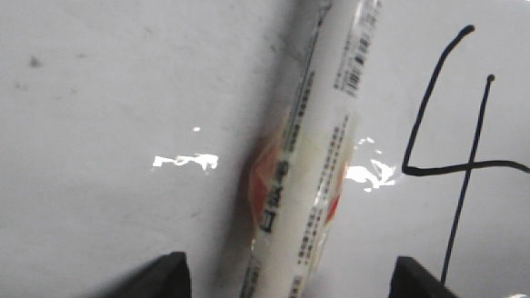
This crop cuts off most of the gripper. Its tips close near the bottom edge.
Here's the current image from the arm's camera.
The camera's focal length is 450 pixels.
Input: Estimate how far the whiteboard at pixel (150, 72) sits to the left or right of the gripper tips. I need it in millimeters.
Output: Left: 35 mm.
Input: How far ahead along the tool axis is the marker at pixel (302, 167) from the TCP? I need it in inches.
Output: About 0.4 in.
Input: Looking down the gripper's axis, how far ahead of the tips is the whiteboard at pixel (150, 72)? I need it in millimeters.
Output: About 19 mm.
